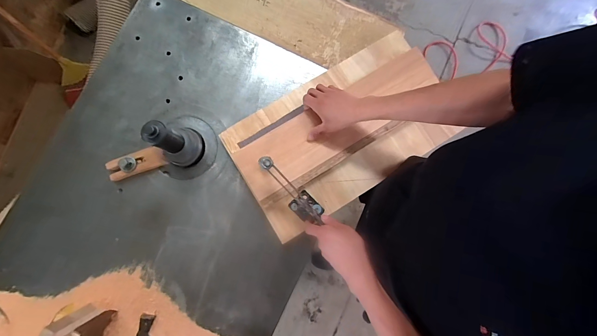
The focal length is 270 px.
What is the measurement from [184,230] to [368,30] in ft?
2.31

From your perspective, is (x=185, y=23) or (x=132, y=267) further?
(x=185, y=23)

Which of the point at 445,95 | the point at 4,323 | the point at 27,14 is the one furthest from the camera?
the point at 27,14

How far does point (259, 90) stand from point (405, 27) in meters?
1.63

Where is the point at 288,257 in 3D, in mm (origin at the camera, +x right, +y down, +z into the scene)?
(-25, 218, 654)

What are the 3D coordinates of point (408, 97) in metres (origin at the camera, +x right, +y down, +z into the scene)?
(0.194, -0.125, 0.476)

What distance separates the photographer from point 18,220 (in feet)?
2.03

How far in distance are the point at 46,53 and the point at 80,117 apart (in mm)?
1117

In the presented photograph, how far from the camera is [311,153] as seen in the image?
24.18 inches

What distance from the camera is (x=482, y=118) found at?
1.360 feet

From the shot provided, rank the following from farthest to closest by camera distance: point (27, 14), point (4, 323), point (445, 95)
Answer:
point (27, 14), point (4, 323), point (445, 95)

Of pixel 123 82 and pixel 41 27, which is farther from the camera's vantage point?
pixel 41 27

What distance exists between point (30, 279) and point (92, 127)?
1.219 ft

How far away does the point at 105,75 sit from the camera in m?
0.70

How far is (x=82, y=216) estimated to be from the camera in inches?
25.12

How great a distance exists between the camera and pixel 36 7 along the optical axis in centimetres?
152.9

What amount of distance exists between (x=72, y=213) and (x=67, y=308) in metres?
0.20

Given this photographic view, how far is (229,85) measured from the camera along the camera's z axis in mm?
694

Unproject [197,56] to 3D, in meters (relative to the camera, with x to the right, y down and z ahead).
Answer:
(-0.264, -0.292, 0.707)

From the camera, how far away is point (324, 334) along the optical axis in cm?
140.2

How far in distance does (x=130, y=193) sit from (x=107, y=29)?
1068 millimetres

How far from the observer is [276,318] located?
0.61 meters

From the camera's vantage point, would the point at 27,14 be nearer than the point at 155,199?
No
